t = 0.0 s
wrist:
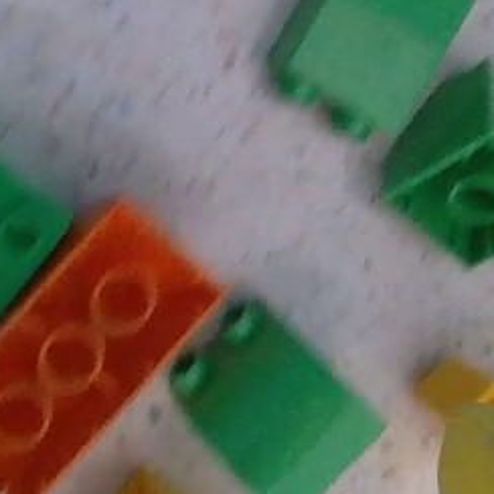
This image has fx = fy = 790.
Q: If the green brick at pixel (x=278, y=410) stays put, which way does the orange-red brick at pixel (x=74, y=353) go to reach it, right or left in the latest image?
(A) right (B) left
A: (A)
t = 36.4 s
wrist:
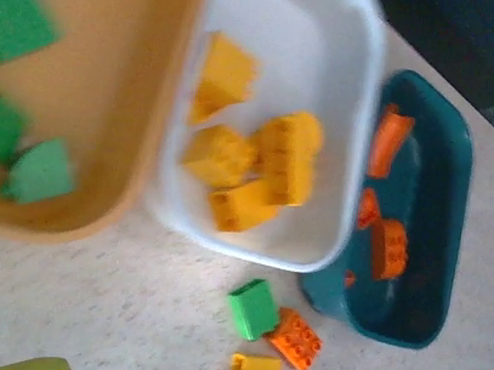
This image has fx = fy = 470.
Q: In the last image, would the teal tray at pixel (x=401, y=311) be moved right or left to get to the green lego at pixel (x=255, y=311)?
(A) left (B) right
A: (A)
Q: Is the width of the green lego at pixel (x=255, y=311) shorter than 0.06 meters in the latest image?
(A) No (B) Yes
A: (B)
